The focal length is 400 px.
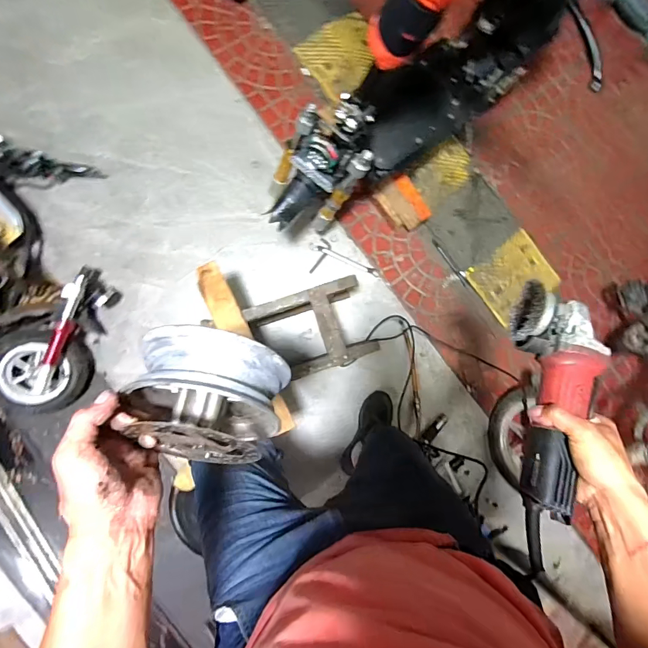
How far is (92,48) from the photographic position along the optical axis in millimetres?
1371

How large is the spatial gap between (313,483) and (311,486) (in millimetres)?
11

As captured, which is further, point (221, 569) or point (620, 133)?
point (620, 133)

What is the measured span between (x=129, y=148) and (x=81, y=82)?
28.0cm

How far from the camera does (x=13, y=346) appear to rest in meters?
1.132

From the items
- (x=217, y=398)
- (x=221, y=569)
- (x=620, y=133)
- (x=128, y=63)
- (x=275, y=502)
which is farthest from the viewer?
(x=620, y=133)

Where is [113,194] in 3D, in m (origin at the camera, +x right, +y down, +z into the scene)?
(-0.679, -0.419, 1.327)

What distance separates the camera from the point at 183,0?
1.336m

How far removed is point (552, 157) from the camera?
1478 millimetres

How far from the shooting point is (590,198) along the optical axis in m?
1.458

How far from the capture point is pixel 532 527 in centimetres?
45.6

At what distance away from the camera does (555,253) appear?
1465 millimetres

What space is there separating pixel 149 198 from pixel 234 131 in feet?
1.168

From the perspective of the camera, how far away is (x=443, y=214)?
1392 mm

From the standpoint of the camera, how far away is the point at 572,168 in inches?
58.28

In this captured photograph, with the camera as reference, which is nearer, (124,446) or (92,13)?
(124,446)

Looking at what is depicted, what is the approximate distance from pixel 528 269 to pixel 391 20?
3.267ft

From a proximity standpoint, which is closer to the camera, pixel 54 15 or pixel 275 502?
pixel 275 502

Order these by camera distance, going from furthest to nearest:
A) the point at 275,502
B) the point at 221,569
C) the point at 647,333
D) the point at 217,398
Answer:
the point at 647,333, the point at 275,502, the point at 221,569, the point at 217,398

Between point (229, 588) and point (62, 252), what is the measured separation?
3.962 feet

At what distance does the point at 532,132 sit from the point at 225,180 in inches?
45.12

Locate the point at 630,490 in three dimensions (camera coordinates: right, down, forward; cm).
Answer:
(31.9, 17.3, 40.3)

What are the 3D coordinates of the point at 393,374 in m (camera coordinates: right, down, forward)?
(0.231, 0.168, 1.315)
